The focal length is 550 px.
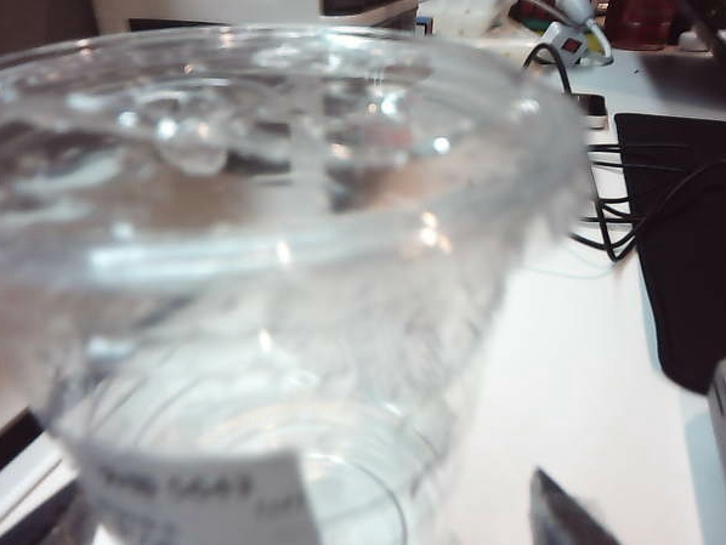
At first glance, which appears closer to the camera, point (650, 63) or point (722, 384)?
point (722, 384)

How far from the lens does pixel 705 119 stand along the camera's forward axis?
0.47 meters

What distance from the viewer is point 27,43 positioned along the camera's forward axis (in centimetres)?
28.8

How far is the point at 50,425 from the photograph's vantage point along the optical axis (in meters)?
0.19

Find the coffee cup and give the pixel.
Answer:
(271,259)

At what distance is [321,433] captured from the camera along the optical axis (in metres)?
0.18

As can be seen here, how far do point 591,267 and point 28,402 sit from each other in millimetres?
249

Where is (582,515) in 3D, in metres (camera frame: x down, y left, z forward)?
(0.037, -0.033, 0.084)

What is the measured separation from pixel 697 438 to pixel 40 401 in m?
0.22

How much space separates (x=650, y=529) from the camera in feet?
0.50

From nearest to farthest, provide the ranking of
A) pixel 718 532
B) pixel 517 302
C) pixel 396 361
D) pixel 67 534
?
pixel 67 534
pixel 718 532
pixel 396 361
pixel 517 302

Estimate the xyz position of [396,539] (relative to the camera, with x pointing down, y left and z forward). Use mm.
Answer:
(73, -9, 152)

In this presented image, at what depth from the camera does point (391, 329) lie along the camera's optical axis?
0.23 meters

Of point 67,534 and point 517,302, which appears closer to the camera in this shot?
point 67,534

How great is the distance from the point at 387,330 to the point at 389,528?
90mm

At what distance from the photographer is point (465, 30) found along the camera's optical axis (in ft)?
2.07

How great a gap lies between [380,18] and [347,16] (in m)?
0.04

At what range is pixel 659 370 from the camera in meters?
0.21
